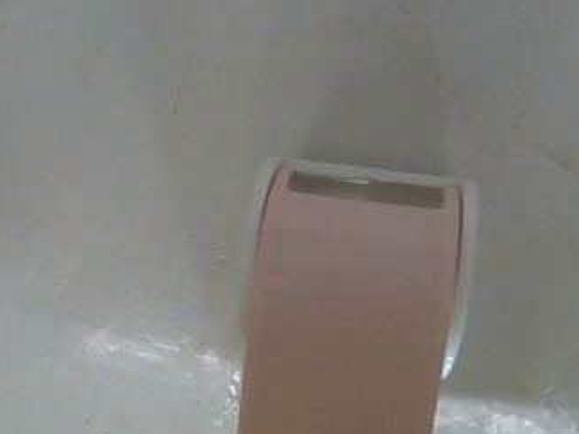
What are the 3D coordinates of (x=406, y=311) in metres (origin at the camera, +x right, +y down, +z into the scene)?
(0.013, 0.010, 0.075)

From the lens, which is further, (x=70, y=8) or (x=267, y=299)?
(x=70, y=8)

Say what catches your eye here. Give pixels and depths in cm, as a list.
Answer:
- stapler [338, 390]: 7.5 cm

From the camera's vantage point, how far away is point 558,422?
0.106 metres

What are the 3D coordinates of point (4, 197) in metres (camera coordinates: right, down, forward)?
(-0.046, -0.003, 0.116)

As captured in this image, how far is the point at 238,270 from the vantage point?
0.110m

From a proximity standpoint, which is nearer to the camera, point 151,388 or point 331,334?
point 331,334

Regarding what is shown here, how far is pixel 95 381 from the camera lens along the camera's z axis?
0.398 ft

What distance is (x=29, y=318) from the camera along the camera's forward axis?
0.121 m

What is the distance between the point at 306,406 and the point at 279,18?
0.053m

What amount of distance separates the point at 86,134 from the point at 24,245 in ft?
0.074

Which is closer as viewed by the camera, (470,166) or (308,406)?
(308,406)

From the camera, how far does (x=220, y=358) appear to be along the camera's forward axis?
0.115 metres

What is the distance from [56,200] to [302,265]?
0.055 meters

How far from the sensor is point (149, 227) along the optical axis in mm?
112

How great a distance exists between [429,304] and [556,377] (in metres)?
0.042

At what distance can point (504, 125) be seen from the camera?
97 mm

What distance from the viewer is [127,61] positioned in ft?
0.347
